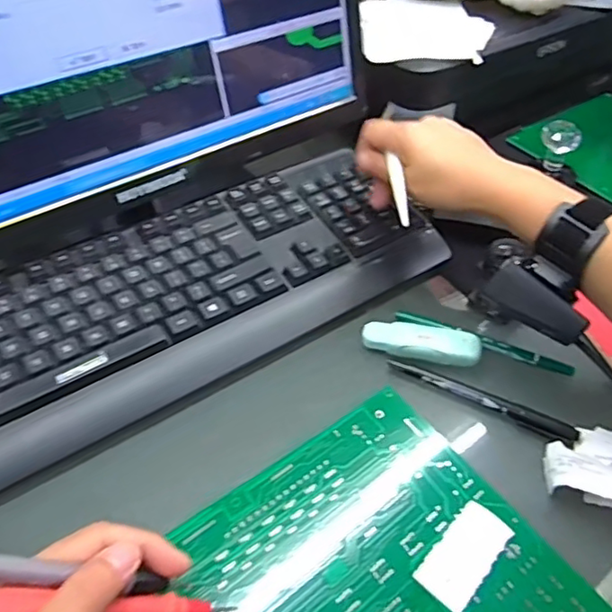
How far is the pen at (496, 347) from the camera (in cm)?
46.1
